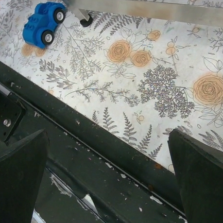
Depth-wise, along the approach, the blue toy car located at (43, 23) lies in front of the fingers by 29 cm.
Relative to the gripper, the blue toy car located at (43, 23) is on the left.
